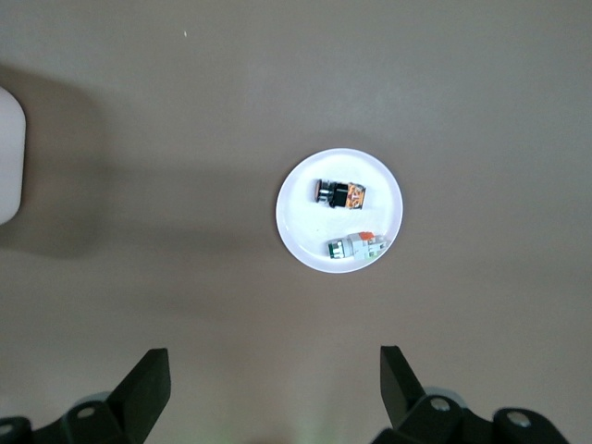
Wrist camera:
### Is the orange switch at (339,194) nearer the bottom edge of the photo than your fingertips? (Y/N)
N

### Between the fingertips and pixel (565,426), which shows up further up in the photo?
the fingertips

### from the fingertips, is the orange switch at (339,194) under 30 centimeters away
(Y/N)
N

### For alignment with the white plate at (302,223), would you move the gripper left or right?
right

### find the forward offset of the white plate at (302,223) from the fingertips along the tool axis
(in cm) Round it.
38

